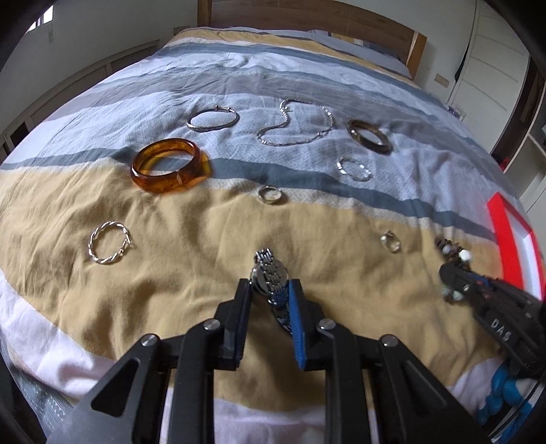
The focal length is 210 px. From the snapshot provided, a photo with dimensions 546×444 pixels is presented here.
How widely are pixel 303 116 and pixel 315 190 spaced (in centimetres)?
14.9

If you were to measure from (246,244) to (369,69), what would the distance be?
120.2cm

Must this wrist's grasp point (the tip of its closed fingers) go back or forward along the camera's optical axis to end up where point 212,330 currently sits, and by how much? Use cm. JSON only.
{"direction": "back", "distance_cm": 6.2}

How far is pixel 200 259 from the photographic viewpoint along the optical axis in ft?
0.441

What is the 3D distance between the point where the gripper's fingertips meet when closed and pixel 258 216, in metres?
0.055

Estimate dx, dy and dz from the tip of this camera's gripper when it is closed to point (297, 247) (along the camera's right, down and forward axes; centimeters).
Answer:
(1.9, -2.3, 1.7)

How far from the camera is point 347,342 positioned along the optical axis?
2.44 inches

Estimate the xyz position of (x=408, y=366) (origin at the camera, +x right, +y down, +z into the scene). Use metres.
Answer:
(0.046, 0.046, 0.047)

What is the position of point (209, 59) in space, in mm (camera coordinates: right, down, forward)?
(-212, -591, 524)

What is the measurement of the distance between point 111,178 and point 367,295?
0.243 meters

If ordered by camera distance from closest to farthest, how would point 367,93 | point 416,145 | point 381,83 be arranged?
point 416,145 → point 367,93 → point 381,83

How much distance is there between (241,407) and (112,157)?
256 millimetres

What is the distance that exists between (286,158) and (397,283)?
15.5 cm

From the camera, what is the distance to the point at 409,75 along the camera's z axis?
2.995ft

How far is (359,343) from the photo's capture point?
0.066 m

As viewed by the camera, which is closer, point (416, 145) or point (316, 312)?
point (316, 312)

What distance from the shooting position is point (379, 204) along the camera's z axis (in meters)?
0.186

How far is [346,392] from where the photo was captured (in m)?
0.041

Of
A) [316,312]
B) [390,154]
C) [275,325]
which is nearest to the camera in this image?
[316,312]

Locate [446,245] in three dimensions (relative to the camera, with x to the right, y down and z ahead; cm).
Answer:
(17.8, 1.6, 15.6)

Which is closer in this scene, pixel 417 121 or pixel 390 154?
pixel 390 154

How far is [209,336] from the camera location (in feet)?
0.215

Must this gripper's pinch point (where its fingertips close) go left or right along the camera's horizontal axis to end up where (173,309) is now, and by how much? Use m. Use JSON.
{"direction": "left", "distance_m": 0.056}

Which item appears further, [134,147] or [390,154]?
[390,154]

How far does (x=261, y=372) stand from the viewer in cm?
9.3

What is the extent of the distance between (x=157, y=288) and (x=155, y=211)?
6.6cm

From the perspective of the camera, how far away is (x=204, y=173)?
18.3cm
